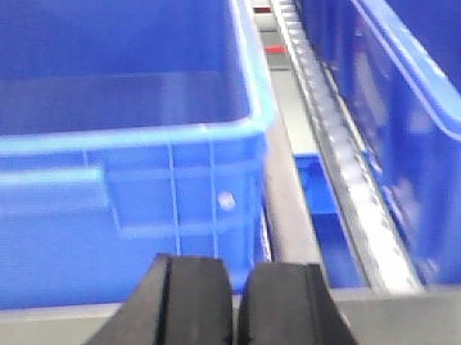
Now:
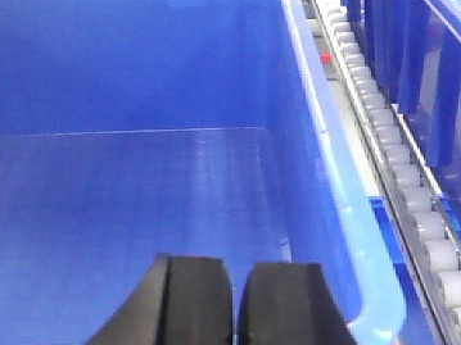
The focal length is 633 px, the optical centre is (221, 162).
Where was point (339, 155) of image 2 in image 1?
[250, 56]
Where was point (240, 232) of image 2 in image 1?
hidden
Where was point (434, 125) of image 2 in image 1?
[341, 63]
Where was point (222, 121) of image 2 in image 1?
[184, 67]
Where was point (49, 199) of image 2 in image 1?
[51, 122]
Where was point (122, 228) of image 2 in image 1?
hidden
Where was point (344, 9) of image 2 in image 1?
out of view
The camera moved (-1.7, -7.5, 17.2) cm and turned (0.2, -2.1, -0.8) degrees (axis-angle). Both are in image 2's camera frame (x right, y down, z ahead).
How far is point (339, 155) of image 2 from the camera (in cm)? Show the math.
In image 1: (250, 56)
Lens distortion: small
With the camera's turn undone = (250, 56) rotated by (-0.2, 2.1, 0.8) degrees = (275, 59)
Disparity in y = 59 - 155 = -96 px
Pixels from centre = 59 - 162 = -103 px
Depth = (focal length * move down - pixels from centre * move ahead) / disparity = (633 * (-7.5) - (-103) * 17.2) / (-96) = (-4747.5 - (-1771.6)) / (-96) = -2975.9 / (-96) = 31.0 cm
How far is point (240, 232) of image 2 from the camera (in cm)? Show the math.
In image 1: hidden, so can't triangulate
Estimated depth ≈ 49.1 cm
